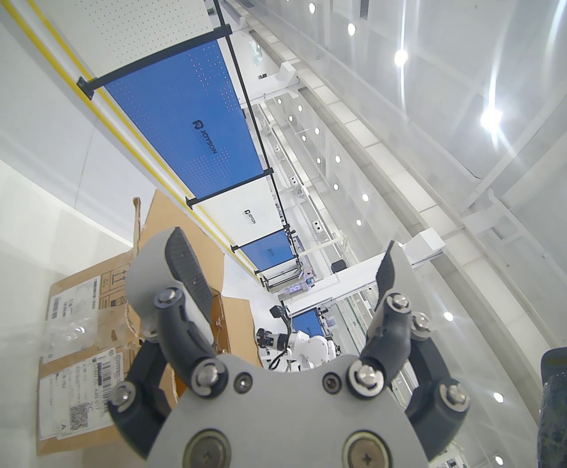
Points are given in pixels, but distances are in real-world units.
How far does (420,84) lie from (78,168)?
222.87 inches

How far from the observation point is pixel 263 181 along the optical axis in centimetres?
279.0

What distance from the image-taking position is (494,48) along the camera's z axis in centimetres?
266.0

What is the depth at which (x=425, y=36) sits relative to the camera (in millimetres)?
3539

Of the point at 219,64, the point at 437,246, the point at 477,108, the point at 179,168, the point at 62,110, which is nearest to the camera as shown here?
the point at 62,110

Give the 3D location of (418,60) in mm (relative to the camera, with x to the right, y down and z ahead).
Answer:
(2606, -3450, 3945)

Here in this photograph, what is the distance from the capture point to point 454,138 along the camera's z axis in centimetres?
399.2

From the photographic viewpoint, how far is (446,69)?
11.520 ft

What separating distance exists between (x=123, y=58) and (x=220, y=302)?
1973mm

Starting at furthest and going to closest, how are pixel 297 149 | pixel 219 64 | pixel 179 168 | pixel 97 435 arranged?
1. pixel 297 149
2. pixel 179 168
3. pixel 219 64
4. pixel 97 435

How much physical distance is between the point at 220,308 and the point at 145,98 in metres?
1.994

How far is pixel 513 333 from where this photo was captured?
12.050 ft

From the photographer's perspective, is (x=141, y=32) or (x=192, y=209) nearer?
(x=141, y=32)

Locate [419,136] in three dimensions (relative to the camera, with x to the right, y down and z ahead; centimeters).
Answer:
(299.3, -222.2, 467.9)

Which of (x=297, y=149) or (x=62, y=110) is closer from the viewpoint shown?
(x=62, y=110)

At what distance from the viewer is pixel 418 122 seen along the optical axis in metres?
4.587

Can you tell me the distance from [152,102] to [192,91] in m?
0.346

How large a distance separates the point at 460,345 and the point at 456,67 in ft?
18.735

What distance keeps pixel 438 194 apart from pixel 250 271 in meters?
4.568

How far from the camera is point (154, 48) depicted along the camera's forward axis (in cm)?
142.8

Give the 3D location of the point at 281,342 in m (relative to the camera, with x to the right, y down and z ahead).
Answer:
(-0.017, 0.354, 0.685)

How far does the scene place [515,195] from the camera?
3352 millimetres

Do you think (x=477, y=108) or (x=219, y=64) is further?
(x=477, y=108)
